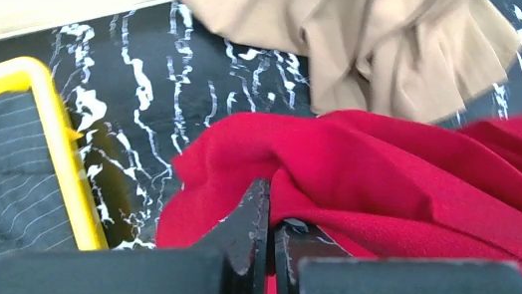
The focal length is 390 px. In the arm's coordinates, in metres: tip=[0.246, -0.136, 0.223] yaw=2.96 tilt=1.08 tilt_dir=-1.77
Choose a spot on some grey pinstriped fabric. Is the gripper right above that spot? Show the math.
Grey pinstriped fabric: pixel (11, 201)
Spot straight below the gripper: (265, 211)
Offset right in the picture ≈ -0.195 m
Offset up in the picture ≈ 0.002 m
Picture right, in the arm's axes = (cos(yaw), sin(yaw)) = (cos(2.96), sin(2.96)) = (-0.984, 0.181)
Picture up, in the arm's axes = (-sin(yaw), cos(yaw)) = (-0.181, -0.984)
Move = offset right × picture right + offset up × picture up = -0.195 × (-0.984, 0.181) + 0.002 × (-0.181, -0.984) = (0.192, -0.037) m
Target = tip + move = (0.246, -0.136) + (0.192, -0.037) = (0.438, -0.173) m
Length of the move = √(0.192² + (-0.037)²) = 0.196 m
Lined up (within 0.02 m)? 0.196 ≥ 0.02, so no
